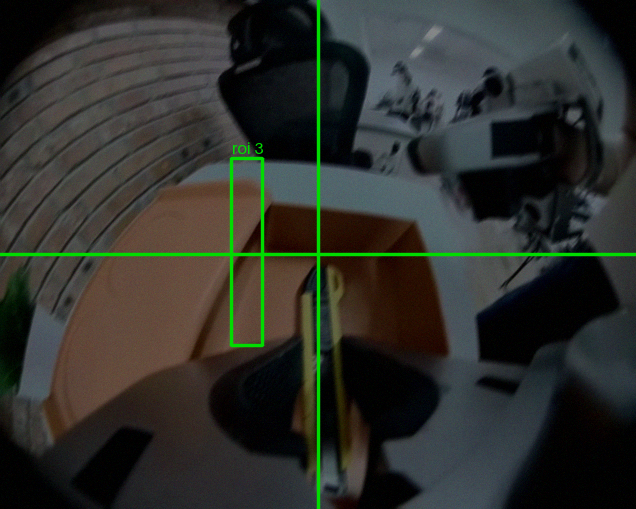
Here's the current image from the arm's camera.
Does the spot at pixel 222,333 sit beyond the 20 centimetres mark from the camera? no
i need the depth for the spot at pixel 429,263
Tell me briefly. Around 9.1 centimetres.
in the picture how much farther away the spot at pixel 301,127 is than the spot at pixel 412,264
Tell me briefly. Roughly 29.9 centimetres.
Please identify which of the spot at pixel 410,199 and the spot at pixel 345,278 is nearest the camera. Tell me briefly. The spot at pixel 345,278, by the look of it.
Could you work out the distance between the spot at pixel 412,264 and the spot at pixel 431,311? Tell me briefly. About 4.0 centimetres apart.
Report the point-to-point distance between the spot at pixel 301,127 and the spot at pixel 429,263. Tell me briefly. 51.6 centimetres or so.
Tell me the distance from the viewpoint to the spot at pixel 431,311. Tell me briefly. 8.1 centimetres, roughly.
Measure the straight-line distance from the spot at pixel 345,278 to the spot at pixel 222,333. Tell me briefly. ~11.2 centimetres
